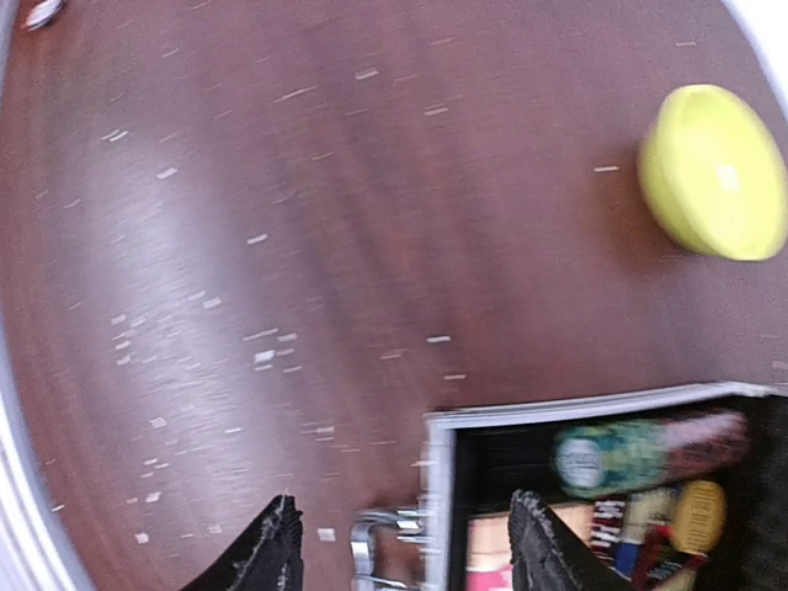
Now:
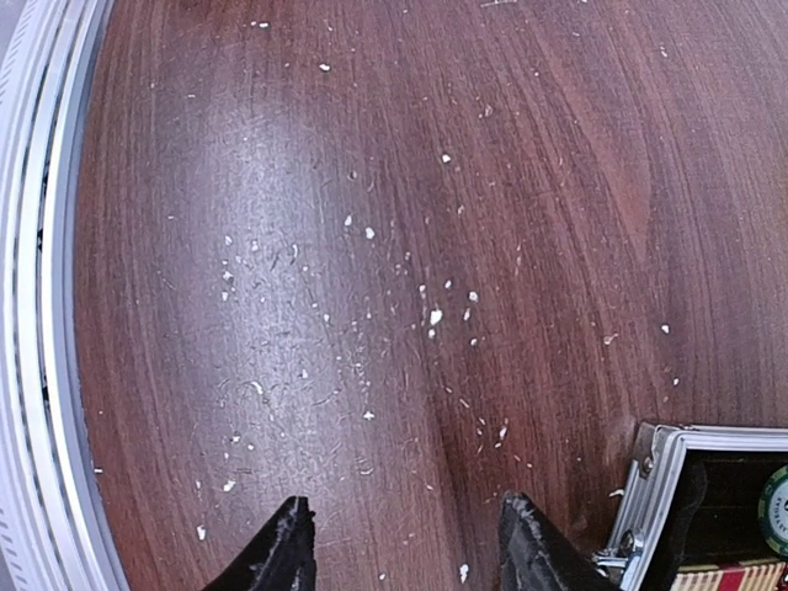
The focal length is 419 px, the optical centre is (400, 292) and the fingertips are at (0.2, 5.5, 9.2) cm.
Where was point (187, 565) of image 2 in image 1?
[140, 566]
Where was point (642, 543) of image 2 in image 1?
[437, 499]
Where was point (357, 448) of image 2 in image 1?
[234, 454]
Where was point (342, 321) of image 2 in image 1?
[208, 366]
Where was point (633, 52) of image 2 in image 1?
[409, 115]
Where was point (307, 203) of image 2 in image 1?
[168, 286]
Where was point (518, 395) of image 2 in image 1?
[333, 402]
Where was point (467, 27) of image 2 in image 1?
[268, 123]
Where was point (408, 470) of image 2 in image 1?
[269, 465]
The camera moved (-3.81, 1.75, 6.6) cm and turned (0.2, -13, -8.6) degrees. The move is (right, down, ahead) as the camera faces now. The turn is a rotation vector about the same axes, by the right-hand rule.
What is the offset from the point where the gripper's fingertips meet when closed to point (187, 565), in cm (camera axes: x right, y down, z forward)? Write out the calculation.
In image 1: (140, 566)
Lens distortion: too large to triangulate
Estimated depth ≈ 15.4 cm
Right of the camera ≈ -10.3 cm
Down from the camera ≈ 13.2 cm
Offset = (right, down, depth) − fingertips = (-10.3, 13.2, 15.4) − (0.2, 5.5, 9.2) = (-10.5, 7.7, 6.2) cm
Between the fingers? no
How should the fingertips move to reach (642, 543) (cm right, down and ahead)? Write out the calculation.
In image 1: (437, 499)
Lens distortion: too large to triangulate
Estimated depth ≈ 10.4 cm
Right of the camera ≈ 7.9 cm
Down from the camera ≈ 8.2 cm
Offset = (right, down, depth) − fingertips = (7.9, 8.2, 10.4) − (0.2, 5.5, 9.2) = (7.7, 2.7, 1.2) cm
Between the fingers? no
